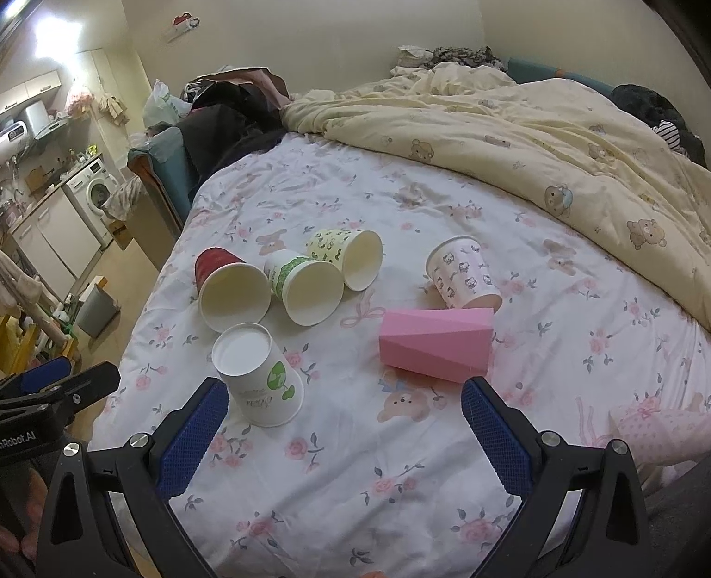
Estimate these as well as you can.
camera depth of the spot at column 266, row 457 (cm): 21.0
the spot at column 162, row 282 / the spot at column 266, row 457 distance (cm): 33.5
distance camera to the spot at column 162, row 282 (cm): 38.6
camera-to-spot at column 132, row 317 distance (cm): 111.9
